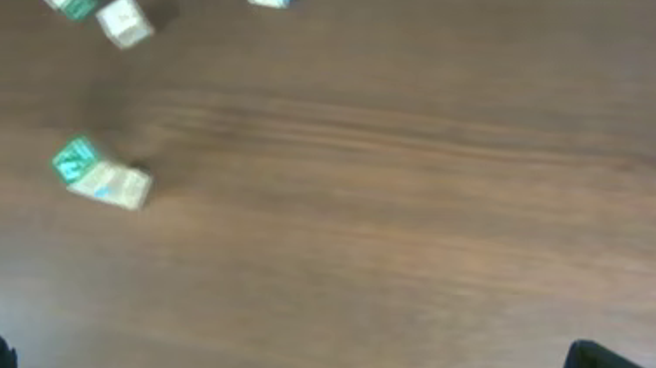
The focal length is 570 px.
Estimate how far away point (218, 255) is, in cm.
46.3
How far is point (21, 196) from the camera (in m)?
0.521
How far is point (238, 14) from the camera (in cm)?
52.5
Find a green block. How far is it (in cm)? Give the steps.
Pixel: (74, 161)
Endpoints: (58, 172), (92, 147)
Size in the image = √((92 - 58)² + (172 - 147)²) = 42 px
Real size ≈ 3.2 cm
Depth = focal length × real size / size in the image = 570 × 3.2 / 42 = 43.4 cm
